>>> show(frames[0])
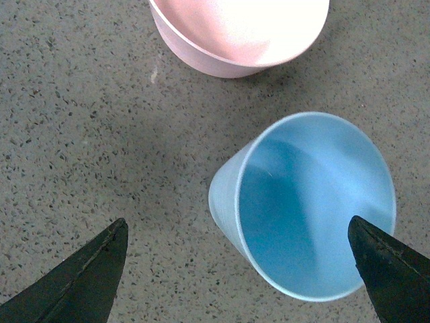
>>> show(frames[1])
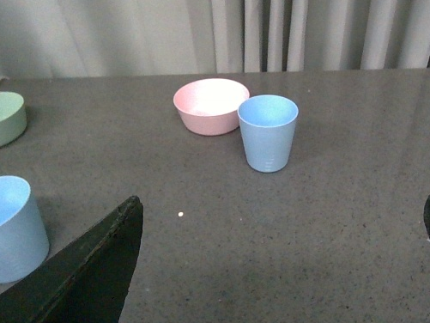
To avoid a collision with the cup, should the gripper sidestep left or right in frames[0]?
left
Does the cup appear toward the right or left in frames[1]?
left
